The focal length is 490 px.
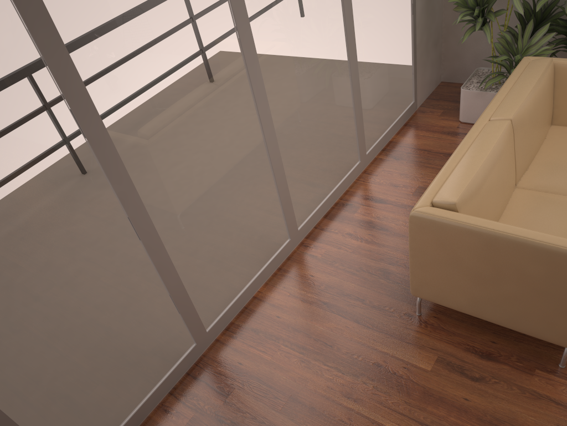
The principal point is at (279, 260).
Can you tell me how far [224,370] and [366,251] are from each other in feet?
4.20

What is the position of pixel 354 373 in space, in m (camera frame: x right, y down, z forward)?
(0.42, 0.63, 2.74)

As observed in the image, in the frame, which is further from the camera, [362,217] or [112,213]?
[362,217]

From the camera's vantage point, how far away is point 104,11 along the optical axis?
6.29 feet

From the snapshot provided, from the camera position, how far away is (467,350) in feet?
8.86

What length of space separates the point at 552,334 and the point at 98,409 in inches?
90.4

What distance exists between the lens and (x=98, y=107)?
2.01 metres

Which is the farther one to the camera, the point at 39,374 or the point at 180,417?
the point at 180,417

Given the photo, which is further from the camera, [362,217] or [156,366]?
[362,217]

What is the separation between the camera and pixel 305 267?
11.3ft

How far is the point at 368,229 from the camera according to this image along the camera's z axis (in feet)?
11.7

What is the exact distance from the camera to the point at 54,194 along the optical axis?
1.97 metres

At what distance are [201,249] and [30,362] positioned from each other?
1.05m

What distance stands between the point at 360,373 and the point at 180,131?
5.28 feet

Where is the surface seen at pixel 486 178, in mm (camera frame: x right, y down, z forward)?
(1065, -419, 2514)

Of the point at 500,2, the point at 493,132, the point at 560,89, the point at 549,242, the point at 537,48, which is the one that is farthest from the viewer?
the point at 500,2

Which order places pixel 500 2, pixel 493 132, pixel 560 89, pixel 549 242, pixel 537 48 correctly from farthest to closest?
pixel 500 2, pixel 537 48, pixel 560 89, pixel 493 132, pixel 549 242

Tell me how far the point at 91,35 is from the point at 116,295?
1.15 metres

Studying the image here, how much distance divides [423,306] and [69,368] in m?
1.99

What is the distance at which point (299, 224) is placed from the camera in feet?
11.6

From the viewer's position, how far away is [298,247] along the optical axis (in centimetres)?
359

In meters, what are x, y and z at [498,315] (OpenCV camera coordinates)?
(1.13, 0.29, 2.53)

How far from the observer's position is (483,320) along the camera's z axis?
282 centimetres
